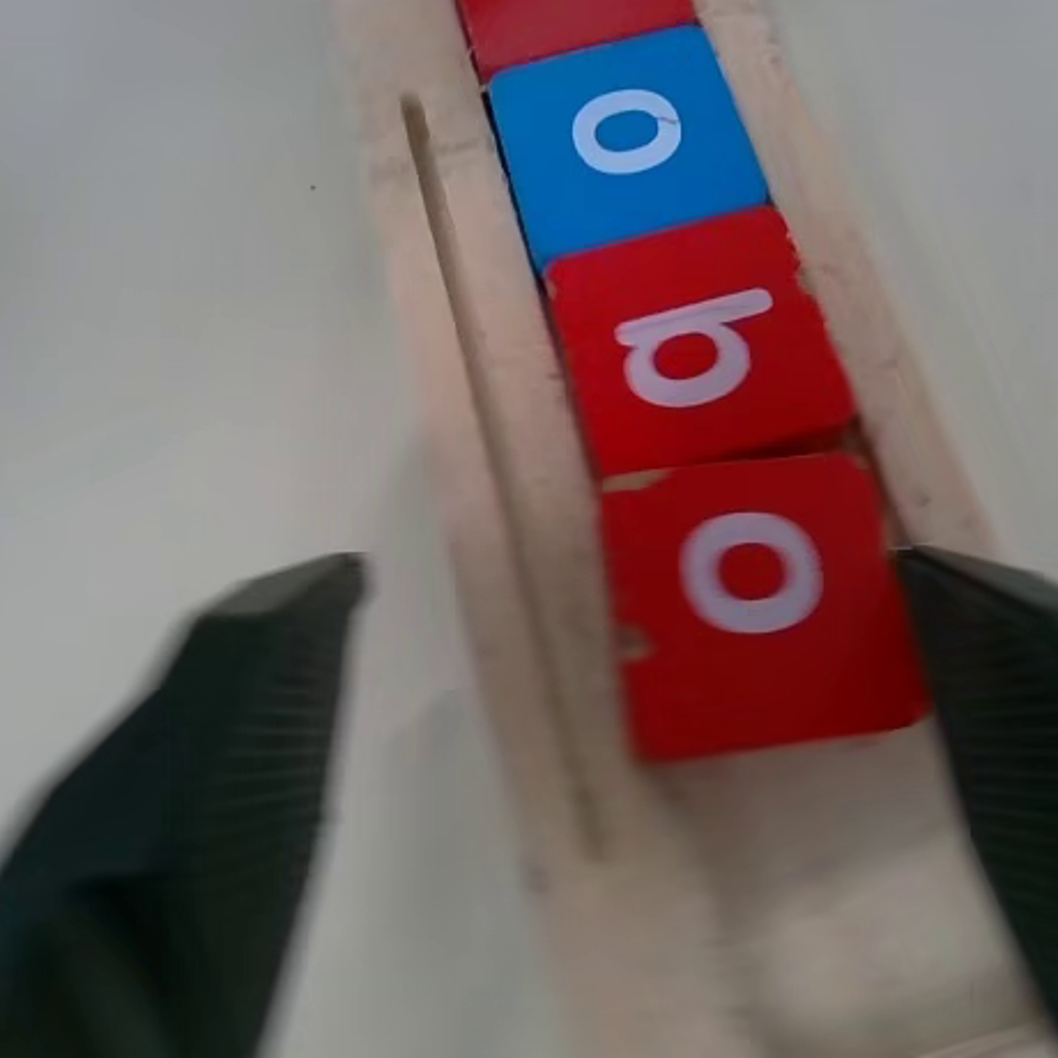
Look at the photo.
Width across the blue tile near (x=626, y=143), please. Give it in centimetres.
3.1 centimetres
